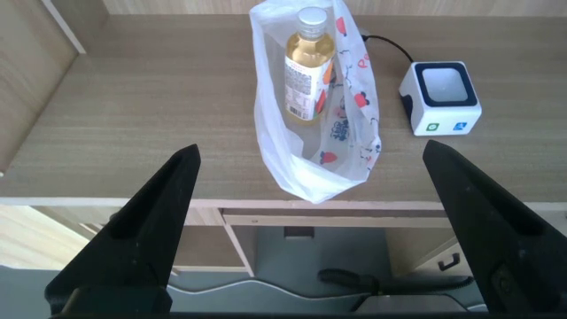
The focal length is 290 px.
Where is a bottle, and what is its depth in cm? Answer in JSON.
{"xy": [310, 49], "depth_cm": 38.0}
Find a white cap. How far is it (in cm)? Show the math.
Location: (312, 16)
Edges: (298, 23), (325, 23)
Apparent size = 325 - 298 = 27 px
True size ≈ 3.4 cm
Depth = focal length · true size / apparent size = 290 · 3.4 / 27 = 36.5 cm
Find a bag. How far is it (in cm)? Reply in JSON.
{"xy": [298, 155], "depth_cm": 37.0}
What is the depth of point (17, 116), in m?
0.489
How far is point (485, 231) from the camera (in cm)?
9.0
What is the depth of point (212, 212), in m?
0.510
